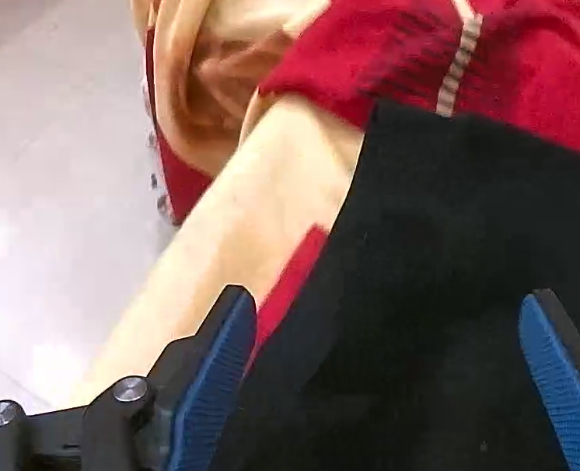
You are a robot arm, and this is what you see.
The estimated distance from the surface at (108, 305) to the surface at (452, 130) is 64.8 cm.
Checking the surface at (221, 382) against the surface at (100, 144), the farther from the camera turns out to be the surface at (100, 144).
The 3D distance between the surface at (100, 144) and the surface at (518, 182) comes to 83.3 cm.
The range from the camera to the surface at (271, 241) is 23.6 cm.
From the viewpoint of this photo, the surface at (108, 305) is 73.5 cm away.
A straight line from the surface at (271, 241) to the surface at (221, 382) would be 14.4 cm long.
